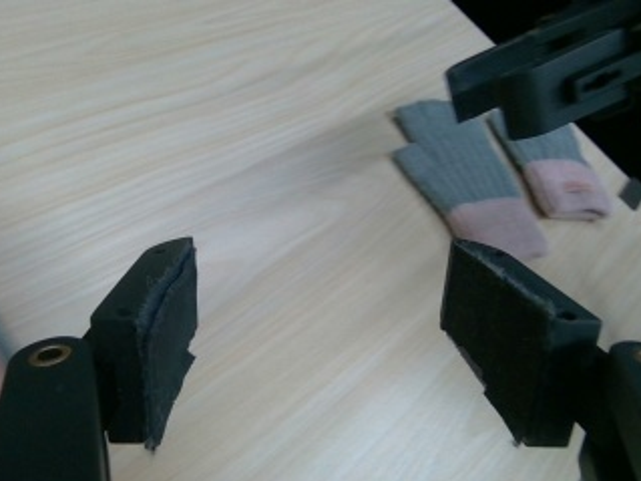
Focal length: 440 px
- Tell me the distance from the viewpoint to the socks at 479,182. (Unit: inches) Digits only.
= 14.3
- Which sits in front relative to the camera, pixel 314,393 or pixel 51,381?
= pixel 51,381
- How far away from the viewer does pixel 370,407 sit, in inches? Digits only.
= 10.1
- The socks at 479,182 and pixel 445,143: distance, in inches? Digits only.
= 1.7
- Pixel 445,143 — depth, in inches? Digits only.
= 14.8
- What's the camera depth reading for pixel 348,109, in inches? Digits only.
= 14.4
- Camera-to-pixel 11,89 range, in inches? Digits only.
= 10.1
- Depth to pixel 332,33, please. (Unit: inches) Digits only.
= 15.9
